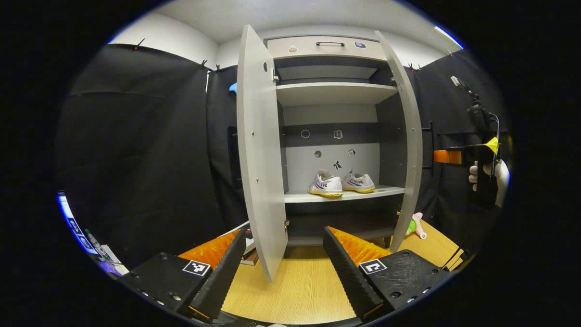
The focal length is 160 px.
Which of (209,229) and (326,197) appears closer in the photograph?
(326,197)

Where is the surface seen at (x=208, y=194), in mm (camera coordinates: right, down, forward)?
(-555, 243, 922)

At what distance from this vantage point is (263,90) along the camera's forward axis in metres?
0.33

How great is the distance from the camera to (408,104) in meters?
0.37

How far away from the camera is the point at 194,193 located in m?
0.82

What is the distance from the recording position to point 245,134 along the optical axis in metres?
0.24

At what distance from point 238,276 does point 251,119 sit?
0.63 meters

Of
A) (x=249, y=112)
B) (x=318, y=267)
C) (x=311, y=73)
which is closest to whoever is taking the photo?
(x=249, y=112)

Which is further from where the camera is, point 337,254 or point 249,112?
point 249,112

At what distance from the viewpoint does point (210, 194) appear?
933 millimetres

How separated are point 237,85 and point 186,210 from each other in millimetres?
903

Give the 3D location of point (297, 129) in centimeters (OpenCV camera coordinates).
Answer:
(3.4, -18.7, 72.5)

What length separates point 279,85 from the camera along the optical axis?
1.537 feet

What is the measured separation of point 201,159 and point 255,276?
83.2 centimetres

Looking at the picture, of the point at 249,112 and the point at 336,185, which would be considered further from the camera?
the point at 336,185

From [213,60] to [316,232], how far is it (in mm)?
1581

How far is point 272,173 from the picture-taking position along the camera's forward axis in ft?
1.31

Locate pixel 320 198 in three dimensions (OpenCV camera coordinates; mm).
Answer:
(100, 134, 498)

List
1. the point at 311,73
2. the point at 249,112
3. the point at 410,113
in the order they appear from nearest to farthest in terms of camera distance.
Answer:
the point at 249,112, the point at 410,113, the point at 311,73

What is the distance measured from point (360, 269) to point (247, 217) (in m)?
1.10

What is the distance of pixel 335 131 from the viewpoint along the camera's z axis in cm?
70.7

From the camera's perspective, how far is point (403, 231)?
0.39 meters

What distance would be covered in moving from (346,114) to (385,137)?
9.05 inches
